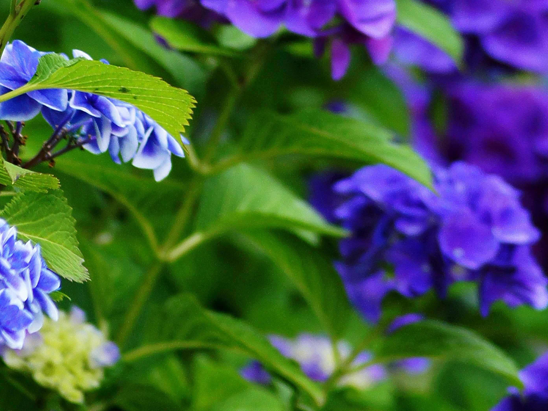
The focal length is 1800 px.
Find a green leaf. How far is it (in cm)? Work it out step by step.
Position in the image: (330, 140)
Endpoints: (245, 128), (422, 158)
Size in the image = √((422 - 245)² + (158 - 128)²) = 180 px
Real size ≈ 10.4 cm
Depth = focal length × real size / size in the image = 1800 × 10.4 / 180 = 104.0 cm
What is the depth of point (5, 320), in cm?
76.3
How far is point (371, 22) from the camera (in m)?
1.06
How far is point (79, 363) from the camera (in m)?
0.98
